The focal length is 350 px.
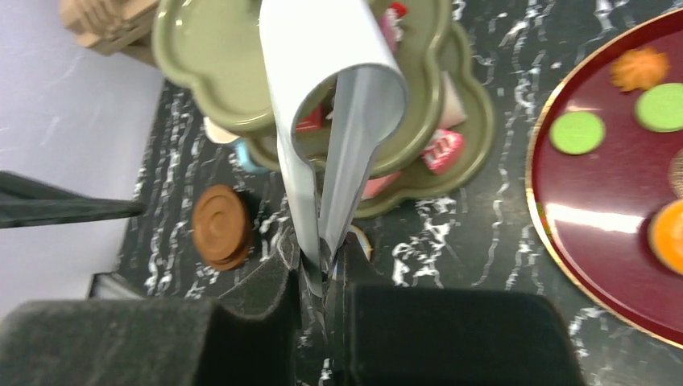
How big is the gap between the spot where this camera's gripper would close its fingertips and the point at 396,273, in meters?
0.295

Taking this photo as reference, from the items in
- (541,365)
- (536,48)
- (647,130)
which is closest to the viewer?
(541,365)

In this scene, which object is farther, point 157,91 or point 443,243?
point 157,91

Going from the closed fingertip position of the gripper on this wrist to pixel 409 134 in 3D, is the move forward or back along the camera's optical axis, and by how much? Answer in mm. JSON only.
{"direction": "forward", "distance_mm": 148}

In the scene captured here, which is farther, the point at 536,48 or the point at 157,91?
the point at 157,91

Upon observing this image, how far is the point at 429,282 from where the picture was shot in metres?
0.404

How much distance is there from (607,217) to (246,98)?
0.343 m

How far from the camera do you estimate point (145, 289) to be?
64.4 cm

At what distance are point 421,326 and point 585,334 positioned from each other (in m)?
0.391

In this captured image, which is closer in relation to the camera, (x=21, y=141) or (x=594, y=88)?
(x=594, y=88)

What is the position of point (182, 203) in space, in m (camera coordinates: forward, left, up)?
(0.628, 0.288, -0.013)

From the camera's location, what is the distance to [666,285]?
304 millimetres

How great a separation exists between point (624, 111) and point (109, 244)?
0.872 metres

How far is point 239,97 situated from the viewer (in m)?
0.239

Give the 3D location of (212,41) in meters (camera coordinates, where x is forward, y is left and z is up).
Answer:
(0.265, 0.099, 0.119)

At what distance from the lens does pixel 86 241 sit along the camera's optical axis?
26.93 inches

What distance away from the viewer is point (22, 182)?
6.29 inches

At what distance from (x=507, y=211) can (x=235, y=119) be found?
29.7 centimetres

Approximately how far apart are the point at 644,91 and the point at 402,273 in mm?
305

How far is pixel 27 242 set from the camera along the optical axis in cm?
60.7

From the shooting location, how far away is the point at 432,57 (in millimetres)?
293

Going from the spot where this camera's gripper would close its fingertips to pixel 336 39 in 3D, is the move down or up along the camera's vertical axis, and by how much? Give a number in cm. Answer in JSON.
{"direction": "up", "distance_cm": 5.1}

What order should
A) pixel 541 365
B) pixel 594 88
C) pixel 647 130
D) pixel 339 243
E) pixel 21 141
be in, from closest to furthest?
1. pixel 541 365
2. pixel 339 243
3. pixel 647 130
4. pixel 594 88
5. pixel 21 141

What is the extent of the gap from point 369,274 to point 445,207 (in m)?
0.334

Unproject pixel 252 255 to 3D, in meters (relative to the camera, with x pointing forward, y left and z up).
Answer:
(0.535, 0.137, -0.090)

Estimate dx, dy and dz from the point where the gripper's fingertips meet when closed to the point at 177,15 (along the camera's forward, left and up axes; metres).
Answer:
(0.131, 0.126, 0.165)

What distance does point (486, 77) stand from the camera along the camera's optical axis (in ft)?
1.336
